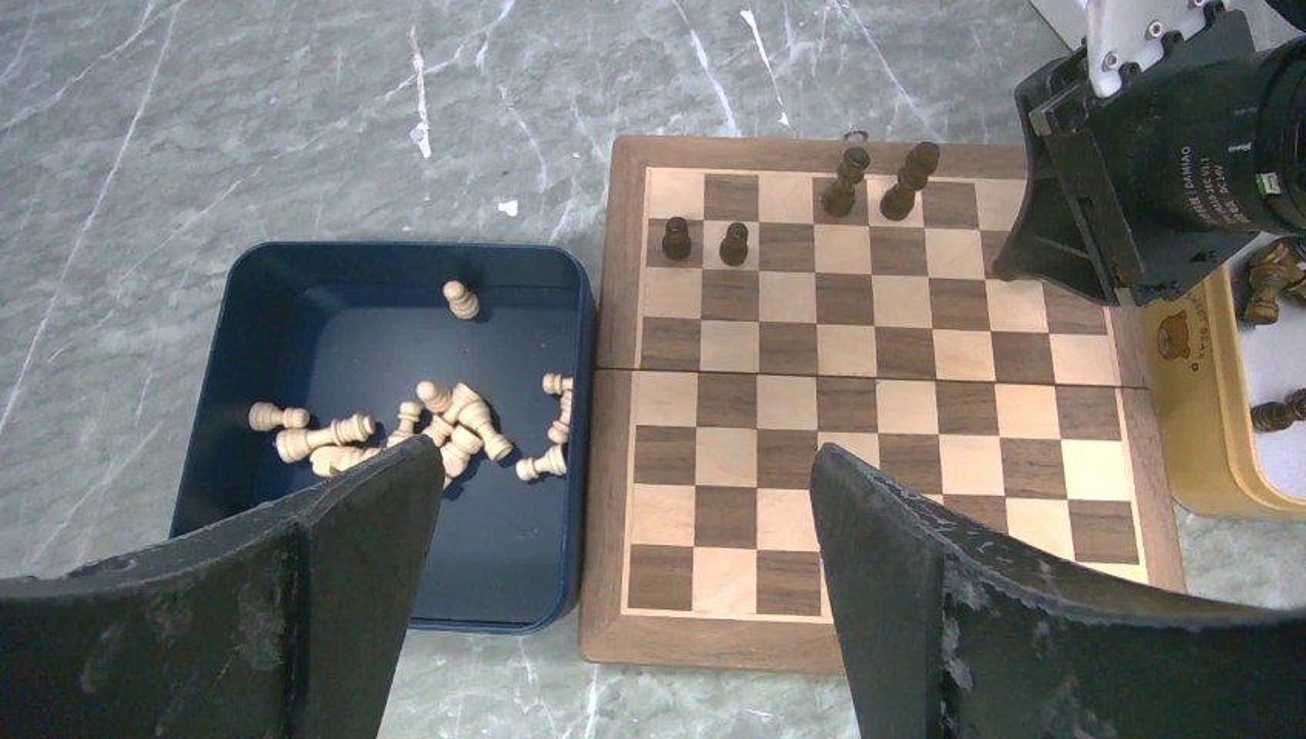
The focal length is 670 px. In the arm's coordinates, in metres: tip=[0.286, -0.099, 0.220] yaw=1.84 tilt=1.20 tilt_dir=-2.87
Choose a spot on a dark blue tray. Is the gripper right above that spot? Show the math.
Dark blue tray: pixel (342, 330)
Spot straight below the gripper: (644, 527)
Gap right in the picture ≈ -0.177 m
Gap up in the picture ≈ 0.112 m
Picture right, in the arm's axes = (cos(yaw), sin(yaw)) = (cos(1.84), sin(1.84)) = (-0.266, 0.964)
Picture up, in the arm's axes = (-sin(yaw), cos(yaw)) = (-0.964, -0.266)
Move = gap right × picture right + gap up × picture up = -0.177 × (-0.266, 0.964) + 0.112 × (-0.964, -0.266) = (-0.061, -0.200) m
Target = tip + move = (0.286, -0.099) + (-0.061, -0.200) = (0.225, -0.299) m
Distance to move = √((-0.061)² + (-0.200)²) = 0.209 m
Lined up (within 0.02 m)? 0.209 ≥ 0.02, so no
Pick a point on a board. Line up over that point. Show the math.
Board: pixel (855, 342)
Spot straight below the gripper: (644, 527)
Gap right in the picture ≈ 0.110 m
Gap up in the picture ≈ 0.095 m
Picture right, in the arm's axes = (cos(yaw), sin(yaw)) = (cos(1.84), sin(1.84)) = (-0.266, 0.964)
Picture up, in the arm's axes = (-sin(yaw), cos(yaw)) = (-0.964, -0.266)
Move = gap right × picture right + gap up × picture up = 0.110 × (-0.266, 0.964) + 0.095 × (-0.964, -0.266) = (-0.121, 0.081) m
Target = tip + move = (0.286, -0.099) + (-0.121, 0.081) = (0.165, -0.018) m
Distance to move = √((-0.121)² + 0.081²) = 0.146 m
Lined up before moving (within 0.02 m)? 0.146 ≥ 0.02, so no
